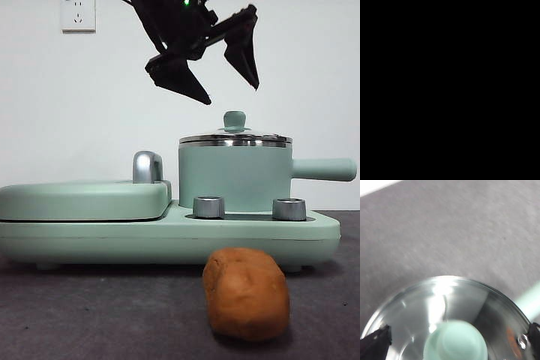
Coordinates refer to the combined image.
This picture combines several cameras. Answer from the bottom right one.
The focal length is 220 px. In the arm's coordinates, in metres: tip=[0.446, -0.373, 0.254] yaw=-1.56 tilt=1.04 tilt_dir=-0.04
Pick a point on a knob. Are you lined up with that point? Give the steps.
Knob: at (455, 355)
Going straight down, the gripper lands at: (458, 350)
Offset right in the image ≈ -0.002 m
Offset up in the image ≈ -0.003 m
Image right, in the arm's axes = (cos(yaw), sin(yaw)) = (cos(-1.56), sin(-1.56)) = (0.011, -1.000)
Image up, in the arm's axes = (-sin(yaw), cos(yaw)) = (1.000, 0.011)
Move = offset right × image right + offset up × image up = -0.002 × (0.011, -1.000) + (-0.003) × (1.000, 0.011) = (-0.003, 0.002) m
Target = tip + move = (0.446, -0.373) + (-0.003, 0.002) = (0.443, -0.371) m
Distance to move = √((-0.003)² + 0.002²) = 0.004 m
Lined up (within 0.02 m)? 0.004 < 0.02, so yes
